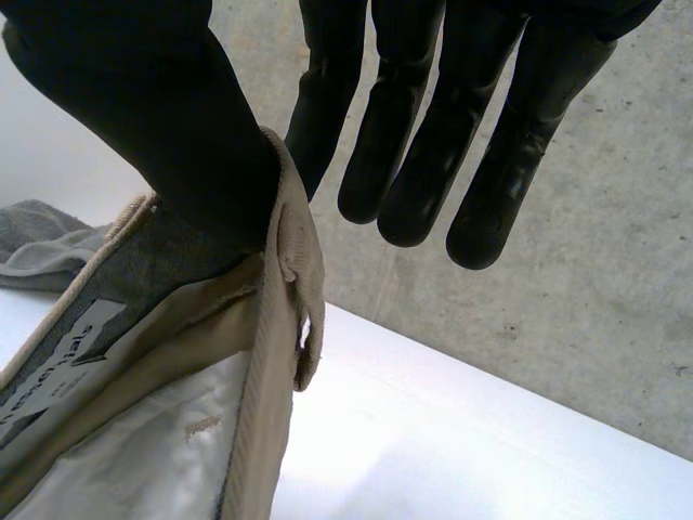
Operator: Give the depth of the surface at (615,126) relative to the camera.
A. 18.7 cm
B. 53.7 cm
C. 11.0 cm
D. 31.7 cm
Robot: B
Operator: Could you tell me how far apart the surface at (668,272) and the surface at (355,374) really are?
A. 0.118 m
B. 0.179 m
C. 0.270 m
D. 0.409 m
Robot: D
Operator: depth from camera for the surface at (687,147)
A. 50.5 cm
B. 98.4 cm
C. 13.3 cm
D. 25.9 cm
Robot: A
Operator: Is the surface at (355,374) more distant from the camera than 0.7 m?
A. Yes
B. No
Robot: B
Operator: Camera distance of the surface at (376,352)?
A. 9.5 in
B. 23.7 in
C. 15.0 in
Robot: B
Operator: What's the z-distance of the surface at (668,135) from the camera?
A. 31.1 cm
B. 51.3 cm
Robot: B
